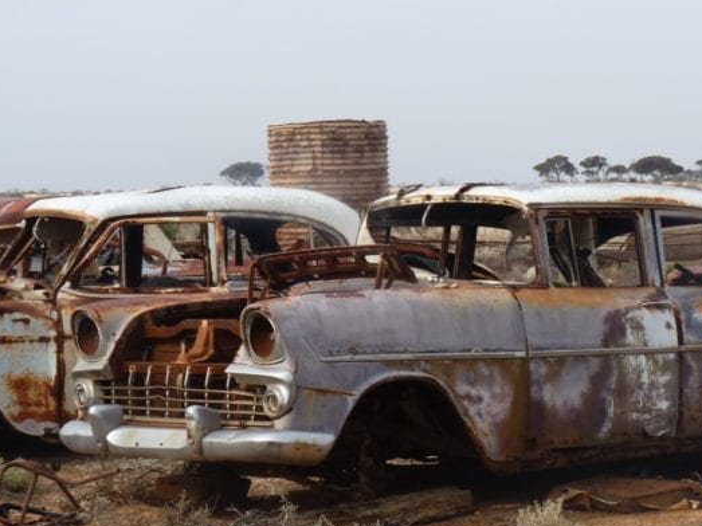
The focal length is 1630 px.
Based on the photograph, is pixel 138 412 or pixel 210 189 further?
pixel 210 189

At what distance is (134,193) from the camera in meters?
10.0

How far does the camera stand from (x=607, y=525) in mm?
8296

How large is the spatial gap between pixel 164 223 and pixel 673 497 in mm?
3385

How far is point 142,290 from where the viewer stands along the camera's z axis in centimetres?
963

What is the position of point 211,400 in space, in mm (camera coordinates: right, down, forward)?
(-690, 683, 8113)

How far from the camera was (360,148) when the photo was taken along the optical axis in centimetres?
2010

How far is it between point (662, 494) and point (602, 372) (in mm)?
855

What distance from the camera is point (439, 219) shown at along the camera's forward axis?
9.13 m

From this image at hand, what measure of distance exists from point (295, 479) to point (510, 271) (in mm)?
1680

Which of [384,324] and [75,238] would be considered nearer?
[384,324]

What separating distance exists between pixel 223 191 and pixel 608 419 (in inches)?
116

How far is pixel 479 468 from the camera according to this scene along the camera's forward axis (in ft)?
29.6

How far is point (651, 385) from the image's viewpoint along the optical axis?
8.62 m

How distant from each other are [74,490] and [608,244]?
11.3 feet

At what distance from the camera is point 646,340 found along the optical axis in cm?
859

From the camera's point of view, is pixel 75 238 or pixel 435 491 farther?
pixel 75 238

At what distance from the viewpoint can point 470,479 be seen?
906cm

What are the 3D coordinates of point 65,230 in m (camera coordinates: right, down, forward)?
(-1.75, -0.20, 10.20)

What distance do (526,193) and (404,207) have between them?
2.73 ft

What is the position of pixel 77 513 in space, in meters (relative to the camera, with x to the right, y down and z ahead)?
(-1.43, 1.31, 8.60)
